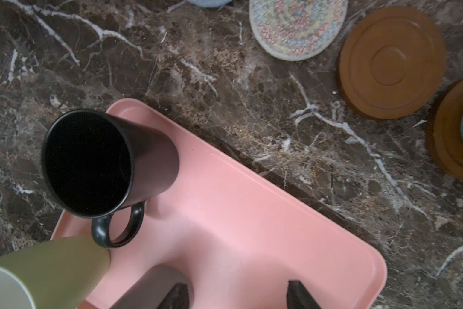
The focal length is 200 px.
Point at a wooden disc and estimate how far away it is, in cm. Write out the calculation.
Pixel: (392, 57)
Edge pixels: (340, 62), (445, 62)
Size in pixels = 445 − 340 = 105 px
Physical size ≈ 10.7 cm
Distance from the camera = focal length × physical size ÷ size in pixels = 200 × 10.7 ÷ 105 = 20.4 cm
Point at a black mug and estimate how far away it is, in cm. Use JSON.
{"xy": [109, 161], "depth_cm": 23.5}
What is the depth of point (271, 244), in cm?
25.1
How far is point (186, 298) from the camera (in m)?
0.094
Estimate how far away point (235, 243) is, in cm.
25.5
